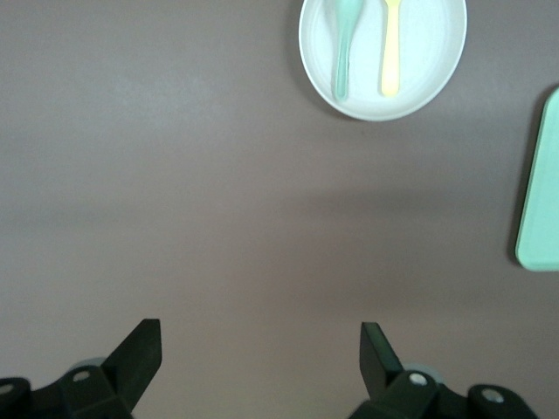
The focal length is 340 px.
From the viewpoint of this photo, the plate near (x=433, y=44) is 42.2 cm away.
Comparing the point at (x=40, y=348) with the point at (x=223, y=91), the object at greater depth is the point at (x=40, y=348).
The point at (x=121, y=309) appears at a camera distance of 52.1 cm.
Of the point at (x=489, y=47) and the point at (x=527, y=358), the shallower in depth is the point at (x=489, y=47).
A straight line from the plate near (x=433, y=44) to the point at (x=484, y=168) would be 18.1 cm long.
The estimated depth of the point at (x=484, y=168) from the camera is 46.9 cm.
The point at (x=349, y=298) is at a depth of 52.2 cm.
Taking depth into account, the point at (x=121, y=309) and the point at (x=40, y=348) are 15.6 cm apart.
